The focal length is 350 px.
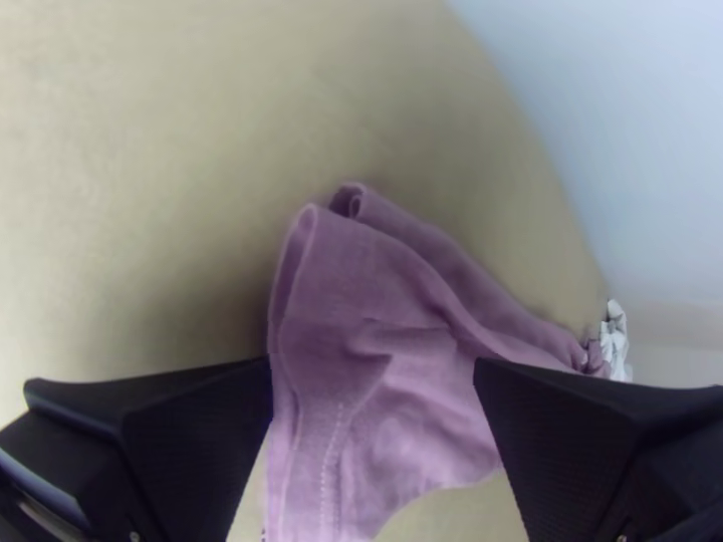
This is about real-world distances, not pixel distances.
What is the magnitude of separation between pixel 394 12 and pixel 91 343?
19.1 centimetres

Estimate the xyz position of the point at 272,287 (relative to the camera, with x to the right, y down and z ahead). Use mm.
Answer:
(-29, 5, 111)

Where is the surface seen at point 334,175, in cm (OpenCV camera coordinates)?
(-1.0, -3.6, 12.6)

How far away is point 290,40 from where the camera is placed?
0.108 meters

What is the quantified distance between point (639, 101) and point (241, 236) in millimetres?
458

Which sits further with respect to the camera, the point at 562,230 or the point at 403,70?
the point at 562,230

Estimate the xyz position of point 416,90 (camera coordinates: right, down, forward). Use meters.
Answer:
(0.027, -0.091, 0.156)

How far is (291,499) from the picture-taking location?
10.1 centimetres

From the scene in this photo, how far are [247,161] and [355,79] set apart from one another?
0.062m

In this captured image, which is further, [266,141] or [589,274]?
[589,274]

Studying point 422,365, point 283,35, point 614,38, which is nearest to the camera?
point 283,35

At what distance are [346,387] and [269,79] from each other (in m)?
0.111

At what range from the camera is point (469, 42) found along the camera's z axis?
19.3cm

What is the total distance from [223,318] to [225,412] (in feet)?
0.118

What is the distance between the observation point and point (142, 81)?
0.249ft

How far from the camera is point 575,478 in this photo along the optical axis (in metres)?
0.050

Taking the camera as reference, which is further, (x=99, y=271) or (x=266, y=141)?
(x=266, y=141)

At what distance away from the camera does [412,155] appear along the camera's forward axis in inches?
6.10

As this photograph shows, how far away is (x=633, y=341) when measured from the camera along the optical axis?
5.024 ft

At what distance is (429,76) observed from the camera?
0.534 ft

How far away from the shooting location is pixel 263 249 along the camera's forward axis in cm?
10.9

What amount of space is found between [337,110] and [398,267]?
0.216 feet

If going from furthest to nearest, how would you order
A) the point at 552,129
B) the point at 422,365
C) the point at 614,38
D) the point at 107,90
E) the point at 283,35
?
the point at 552,129, the point at 614,38, the point at 422,365, the point at 283,35, the point at 107,90
